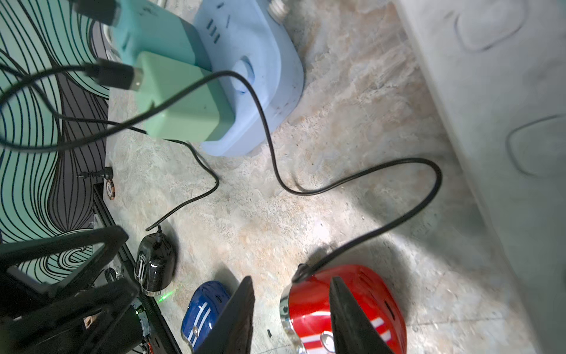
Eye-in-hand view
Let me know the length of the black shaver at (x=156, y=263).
83 mm
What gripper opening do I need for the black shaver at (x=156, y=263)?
50 mm
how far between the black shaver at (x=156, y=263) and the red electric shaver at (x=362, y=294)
258 mm
